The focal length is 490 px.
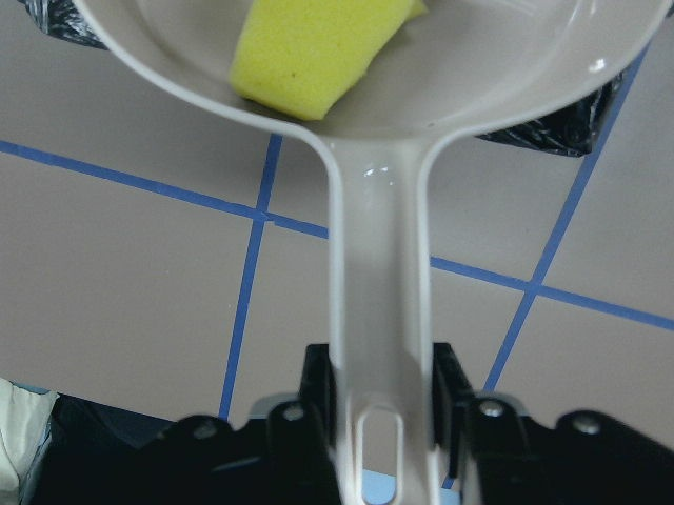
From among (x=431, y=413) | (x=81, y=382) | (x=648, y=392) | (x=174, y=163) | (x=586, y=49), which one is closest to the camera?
(x=431, y=413)

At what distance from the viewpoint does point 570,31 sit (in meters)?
0.191

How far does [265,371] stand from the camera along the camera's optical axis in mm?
459

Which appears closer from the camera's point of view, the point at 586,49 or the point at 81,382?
the point at 586,49

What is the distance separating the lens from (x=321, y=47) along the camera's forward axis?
18.1 centimetres

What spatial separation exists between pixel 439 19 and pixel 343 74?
0.048 m

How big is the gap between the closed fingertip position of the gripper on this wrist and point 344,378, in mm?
16

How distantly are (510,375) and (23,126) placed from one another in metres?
0.460

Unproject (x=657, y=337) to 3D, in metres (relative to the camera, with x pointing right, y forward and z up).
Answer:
(0.267, 0.421, -0.074)

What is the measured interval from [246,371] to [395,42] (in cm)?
34.7

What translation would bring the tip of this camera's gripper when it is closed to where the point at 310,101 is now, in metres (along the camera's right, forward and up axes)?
(-0.025, 0.024, 0.094)

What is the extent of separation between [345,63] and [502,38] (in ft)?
0.216

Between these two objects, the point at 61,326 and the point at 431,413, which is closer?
the point at 431,413

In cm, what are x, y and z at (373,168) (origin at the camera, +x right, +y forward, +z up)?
(0.9, 15.8, 2.6)

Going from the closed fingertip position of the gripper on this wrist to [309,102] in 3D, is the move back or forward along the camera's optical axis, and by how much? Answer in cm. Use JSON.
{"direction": "forward", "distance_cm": 2.4}

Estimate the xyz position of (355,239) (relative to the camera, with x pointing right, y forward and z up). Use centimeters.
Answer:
(0.3, 15.5, 0.4)

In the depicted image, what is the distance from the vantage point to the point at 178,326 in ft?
1.473

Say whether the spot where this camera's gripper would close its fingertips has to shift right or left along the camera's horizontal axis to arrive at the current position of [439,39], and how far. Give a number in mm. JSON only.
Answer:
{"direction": "right", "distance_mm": 26}

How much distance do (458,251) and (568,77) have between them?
0.771 ft

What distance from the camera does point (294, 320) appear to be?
1.436 feet

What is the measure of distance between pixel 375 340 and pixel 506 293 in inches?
11.43

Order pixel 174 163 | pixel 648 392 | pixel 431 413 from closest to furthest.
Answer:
pixel 431 413 → pixel 174 163 → pixel 648 392

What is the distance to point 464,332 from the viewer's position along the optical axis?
430mm

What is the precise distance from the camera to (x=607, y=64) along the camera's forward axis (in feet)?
0.550

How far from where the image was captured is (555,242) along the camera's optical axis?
397mm

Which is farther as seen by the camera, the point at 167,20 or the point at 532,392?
the point at 532,392

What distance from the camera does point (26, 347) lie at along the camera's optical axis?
18.43 inches
